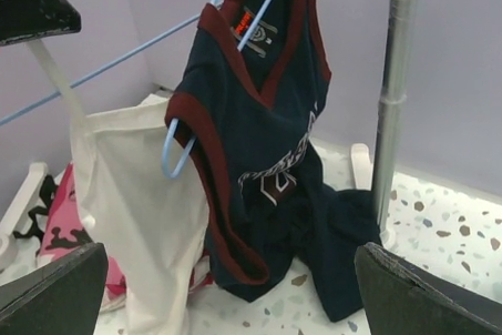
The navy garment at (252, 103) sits 230 mm from the gripper's fingertips.
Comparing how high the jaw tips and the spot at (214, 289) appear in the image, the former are higher.
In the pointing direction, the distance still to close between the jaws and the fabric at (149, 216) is 189 mm.
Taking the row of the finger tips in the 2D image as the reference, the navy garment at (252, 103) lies above it.
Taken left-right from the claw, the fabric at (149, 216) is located 84 mm to the left.
